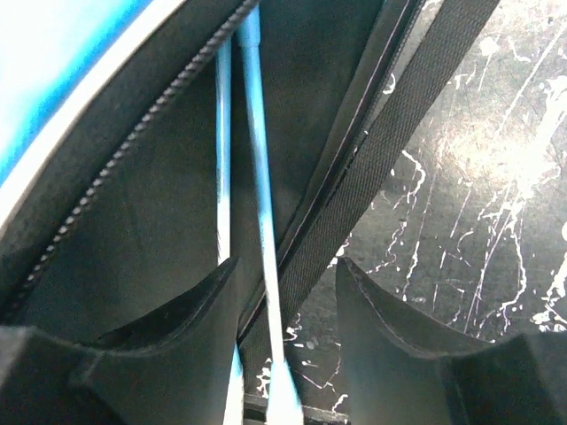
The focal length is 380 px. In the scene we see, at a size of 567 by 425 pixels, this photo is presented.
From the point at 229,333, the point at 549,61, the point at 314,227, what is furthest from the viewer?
the point at 314,227

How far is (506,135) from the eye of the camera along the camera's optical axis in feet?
0.562

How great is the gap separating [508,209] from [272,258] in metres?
0.127

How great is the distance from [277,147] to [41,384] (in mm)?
170

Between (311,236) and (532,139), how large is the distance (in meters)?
0.118

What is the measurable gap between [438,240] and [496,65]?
0.089m

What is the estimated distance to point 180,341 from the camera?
0.230ft

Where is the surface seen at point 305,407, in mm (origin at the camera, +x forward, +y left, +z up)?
(289, -17, -149)

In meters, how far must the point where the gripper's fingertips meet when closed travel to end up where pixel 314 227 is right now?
0.069

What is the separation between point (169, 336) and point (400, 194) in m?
0.150

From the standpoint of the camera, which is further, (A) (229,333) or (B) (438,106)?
(B) (438,106)

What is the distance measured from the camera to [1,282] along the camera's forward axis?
8.3 cm

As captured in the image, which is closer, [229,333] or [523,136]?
[229,333]

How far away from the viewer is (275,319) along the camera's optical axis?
0.244 meters

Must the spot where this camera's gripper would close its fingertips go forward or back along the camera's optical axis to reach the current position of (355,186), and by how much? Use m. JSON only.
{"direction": "forward", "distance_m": 0.050}

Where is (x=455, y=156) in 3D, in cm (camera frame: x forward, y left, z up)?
(18.0, -8.2, 2.7)

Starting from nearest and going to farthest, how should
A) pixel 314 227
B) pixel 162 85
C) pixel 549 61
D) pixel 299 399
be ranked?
pixel 162 85
pixel 549 61
pixel 314 227
pixel 299 399

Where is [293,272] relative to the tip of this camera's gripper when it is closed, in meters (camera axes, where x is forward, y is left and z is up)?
(0.083, -0.004, -0.015)

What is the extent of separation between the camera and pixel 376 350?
0.077 meters

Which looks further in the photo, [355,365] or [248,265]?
[248,265]

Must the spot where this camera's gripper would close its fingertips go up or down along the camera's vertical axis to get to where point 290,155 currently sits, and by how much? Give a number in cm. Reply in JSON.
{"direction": "up", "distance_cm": 5.1}

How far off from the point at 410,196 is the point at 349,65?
2.80 inches

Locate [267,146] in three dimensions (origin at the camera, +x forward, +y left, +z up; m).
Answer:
(0.199, 0.008, 0.034)

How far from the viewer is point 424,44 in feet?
0.533

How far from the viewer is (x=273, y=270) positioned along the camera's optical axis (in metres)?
0.227

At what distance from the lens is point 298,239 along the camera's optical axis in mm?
221

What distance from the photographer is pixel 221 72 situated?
0.183 meters
